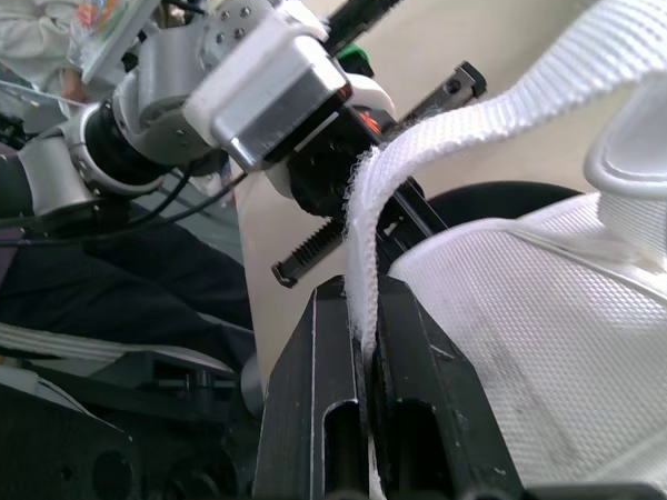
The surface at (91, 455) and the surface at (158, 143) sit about 182 mm from each other.
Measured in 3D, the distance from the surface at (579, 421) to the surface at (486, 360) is 23 mm.
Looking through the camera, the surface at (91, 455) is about 245 mm away.
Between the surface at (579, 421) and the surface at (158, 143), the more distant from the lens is the surface at (158, 143).
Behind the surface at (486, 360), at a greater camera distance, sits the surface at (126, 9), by 1105 mm.
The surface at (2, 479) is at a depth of 200 mm.
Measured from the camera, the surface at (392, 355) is 66 mm away.
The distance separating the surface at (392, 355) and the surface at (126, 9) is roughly 1468 mm.
